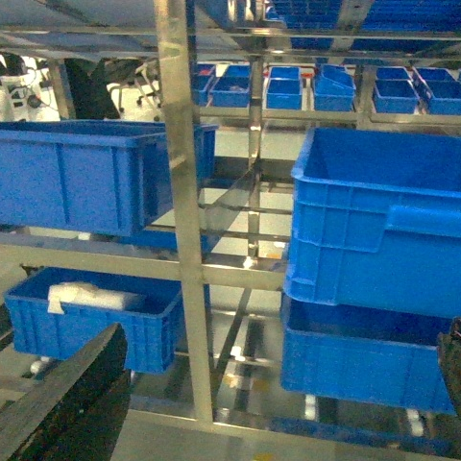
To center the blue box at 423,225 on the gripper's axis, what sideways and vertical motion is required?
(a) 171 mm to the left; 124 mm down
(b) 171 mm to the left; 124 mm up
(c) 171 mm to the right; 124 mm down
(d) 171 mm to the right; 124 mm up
c
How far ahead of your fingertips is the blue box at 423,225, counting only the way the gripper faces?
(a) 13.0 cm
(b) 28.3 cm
b
